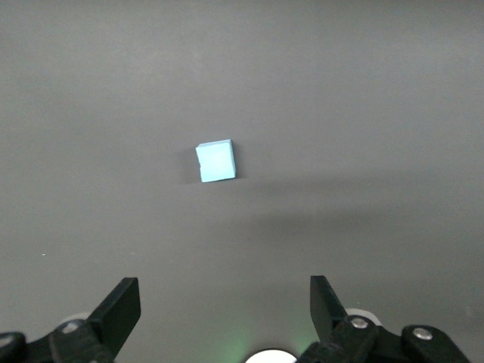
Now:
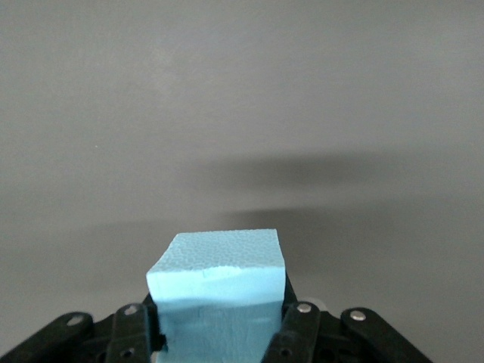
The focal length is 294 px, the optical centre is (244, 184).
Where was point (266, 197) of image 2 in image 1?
[251, 130]
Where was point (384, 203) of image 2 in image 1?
[312, 134]
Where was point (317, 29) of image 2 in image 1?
[276, 44]
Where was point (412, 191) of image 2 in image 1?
[326, 128]
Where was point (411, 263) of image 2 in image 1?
[327, 168]
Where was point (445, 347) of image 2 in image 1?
[347, 218]
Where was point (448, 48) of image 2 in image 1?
[340, 55]
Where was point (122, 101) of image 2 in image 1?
[179, 77]
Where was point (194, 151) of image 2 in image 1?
[214, 104]
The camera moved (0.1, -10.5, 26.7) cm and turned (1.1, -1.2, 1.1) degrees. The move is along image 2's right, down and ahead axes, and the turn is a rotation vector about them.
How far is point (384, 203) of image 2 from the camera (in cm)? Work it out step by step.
Same point in image 1: (312, 134)
Lens distortion: small
With the camera's turn undone = (312, 134) rotated by (-1.1, 1.2, -1.1) degrees = (317, 138)
Disparity in x = 317 - 384 = -67 px
Pixels from centre = 317 - 244 = 73 px
Depth = (focal length * move right - pixels from centre * move ahead) / disparity = (294 * 0.1 - 73 * 26.7) / (-67) = (29.4 - 1949.1) / (-67) = -1919.7 / (-67) = 28.7 cm
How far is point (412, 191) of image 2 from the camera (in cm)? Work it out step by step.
Same point in image 1: (326, 128)
Lens distortion: small
With the camera's turn undone = (326, 128) rotated by (-1.1, 1.2, -1.1) degrees = (331, 132)
Disparity in x = 331 - 412 = -81 px
Pixels from centre = 331 - 244 = 87 px
Depth = (focal length * move right - pixels from centre * move ahead) / disparity = (294 * 0.1 - 87 * 26.7) / (-81) = (29.4 - 2322.9) / (-81) = -2293.5 / (-81) = 28.3 cm
